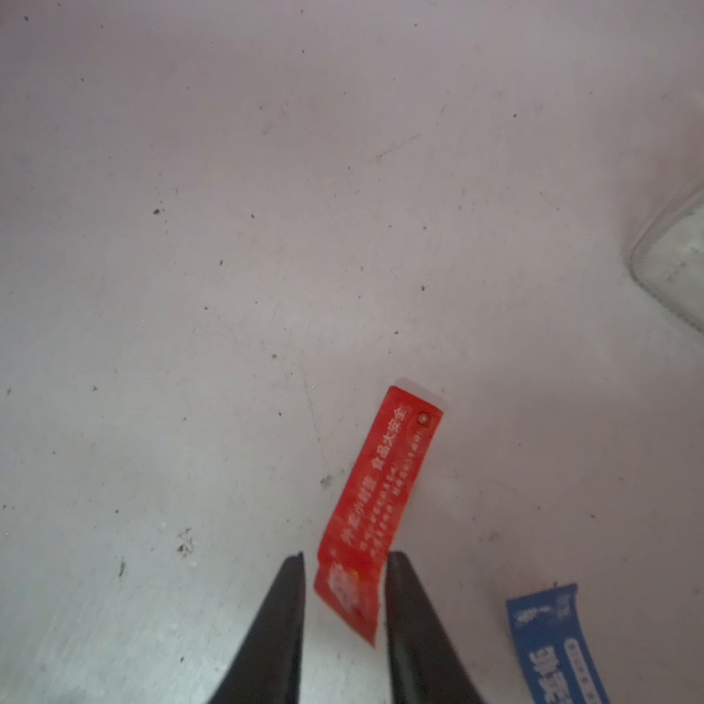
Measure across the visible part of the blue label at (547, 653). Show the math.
Real size ~ 2.2 cm
Edge pixels: (519, 662), (587, 643)
Apparent size = sqrt((587 - 519)**2 + (662 - 643)**2) = 71 px
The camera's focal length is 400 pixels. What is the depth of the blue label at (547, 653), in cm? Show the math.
Distance from the camera = focal length * real size / apparent size = 400 * 2.2 / 71 = 12.4 cm
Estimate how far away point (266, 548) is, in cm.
13.6
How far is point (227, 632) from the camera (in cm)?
13.1
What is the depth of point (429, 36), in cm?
18.1
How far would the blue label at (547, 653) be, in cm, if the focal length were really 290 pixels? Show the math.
Distance from the camera = focal length * real size / apparent size = 290 * 2.2 / 71 = 9.0 cm
